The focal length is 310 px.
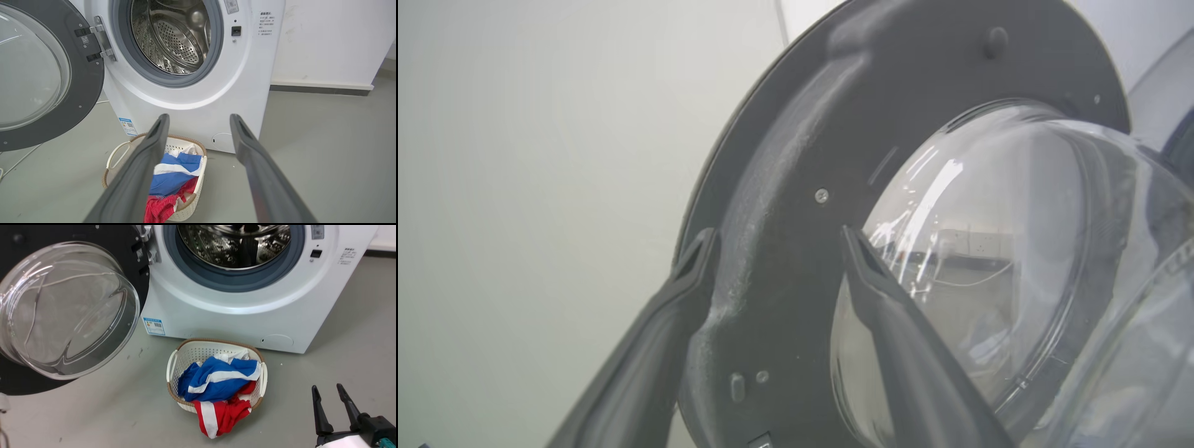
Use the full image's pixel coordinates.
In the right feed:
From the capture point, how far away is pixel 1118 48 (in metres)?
0.293

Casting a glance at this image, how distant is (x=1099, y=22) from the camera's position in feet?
0.958
